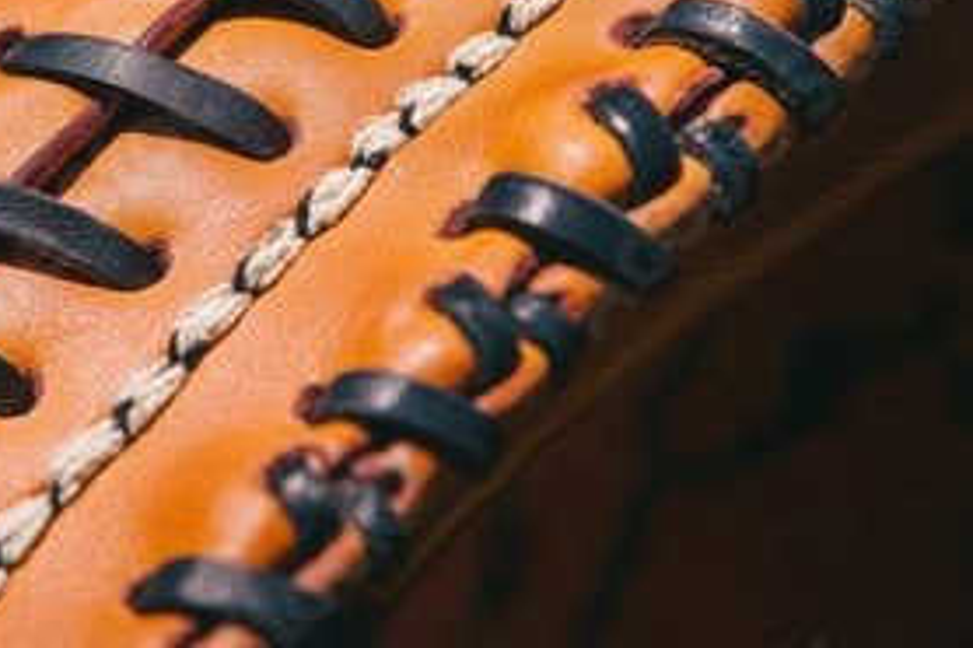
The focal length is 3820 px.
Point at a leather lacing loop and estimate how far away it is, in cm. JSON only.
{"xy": [155, 89], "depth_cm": 27.8}
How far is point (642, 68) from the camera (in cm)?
26.8
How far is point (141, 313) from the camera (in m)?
0.27
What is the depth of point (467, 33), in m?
0.28
